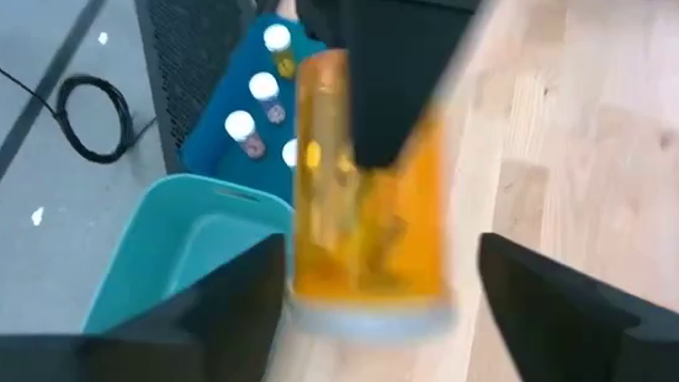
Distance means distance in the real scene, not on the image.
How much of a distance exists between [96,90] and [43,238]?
53.3 centimetres

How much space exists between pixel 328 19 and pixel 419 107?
0.070m

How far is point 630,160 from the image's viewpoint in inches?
15.96

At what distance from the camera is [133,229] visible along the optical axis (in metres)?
0.336

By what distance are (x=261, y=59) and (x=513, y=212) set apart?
30.9 centimetres

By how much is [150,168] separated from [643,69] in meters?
1.343

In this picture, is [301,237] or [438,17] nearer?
[438,17]

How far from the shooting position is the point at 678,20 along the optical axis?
45.2 cm

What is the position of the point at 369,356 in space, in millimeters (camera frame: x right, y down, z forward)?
(27, 152, 366)

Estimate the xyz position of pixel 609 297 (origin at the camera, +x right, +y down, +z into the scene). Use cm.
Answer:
(4.7, 1.8, 6.8)

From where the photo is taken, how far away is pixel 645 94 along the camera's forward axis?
1.401ft

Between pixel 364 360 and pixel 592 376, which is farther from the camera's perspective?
pixel 364 360

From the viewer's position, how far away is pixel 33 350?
0.119 ft

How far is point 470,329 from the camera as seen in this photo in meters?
0.367

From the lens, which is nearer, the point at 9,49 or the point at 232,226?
the point at 232,226

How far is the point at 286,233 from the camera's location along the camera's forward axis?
1.312 ft

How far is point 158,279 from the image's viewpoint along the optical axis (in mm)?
376

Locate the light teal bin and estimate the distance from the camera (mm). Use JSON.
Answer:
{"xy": [187, 248], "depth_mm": 402}
